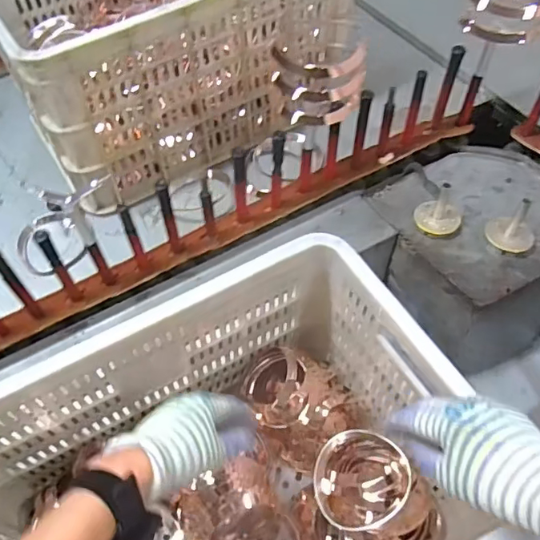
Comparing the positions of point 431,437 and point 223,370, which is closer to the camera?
point 431,437

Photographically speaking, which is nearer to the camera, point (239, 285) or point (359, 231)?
point (239, 285)

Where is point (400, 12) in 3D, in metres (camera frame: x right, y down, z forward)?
(0.338, -0.672, 1.378)

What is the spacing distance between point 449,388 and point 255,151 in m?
0.503

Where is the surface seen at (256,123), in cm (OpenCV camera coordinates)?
(-2.2, -23.9, 85.6)

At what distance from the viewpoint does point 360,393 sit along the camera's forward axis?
72.5 centimetres

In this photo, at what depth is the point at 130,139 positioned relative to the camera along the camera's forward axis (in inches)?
29.64

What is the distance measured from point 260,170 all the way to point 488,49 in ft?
1.228

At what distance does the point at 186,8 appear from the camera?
645 mm

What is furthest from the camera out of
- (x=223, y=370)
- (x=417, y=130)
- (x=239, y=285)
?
(x=417, y=130)

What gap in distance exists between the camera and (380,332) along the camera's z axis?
1.978 feet

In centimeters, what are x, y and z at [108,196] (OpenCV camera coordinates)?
(-24.5, -11.1, 78.3)

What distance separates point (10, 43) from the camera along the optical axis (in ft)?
1.985

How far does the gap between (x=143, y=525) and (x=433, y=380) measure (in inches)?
12.20

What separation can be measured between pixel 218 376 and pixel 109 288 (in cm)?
19.4

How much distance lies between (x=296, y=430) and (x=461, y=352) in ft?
0.863

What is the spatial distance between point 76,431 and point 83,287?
18.4 centimetres

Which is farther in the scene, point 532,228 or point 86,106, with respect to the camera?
point 532,228

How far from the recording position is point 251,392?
2.351 ft

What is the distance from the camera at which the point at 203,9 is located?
67.1 centimetres

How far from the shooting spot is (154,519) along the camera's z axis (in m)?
0.421

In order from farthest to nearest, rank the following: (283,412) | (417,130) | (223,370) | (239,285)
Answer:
1. (417,130)
2. (223,370)
3. (283,412)
4. (239,285)

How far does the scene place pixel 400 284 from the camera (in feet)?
2.651
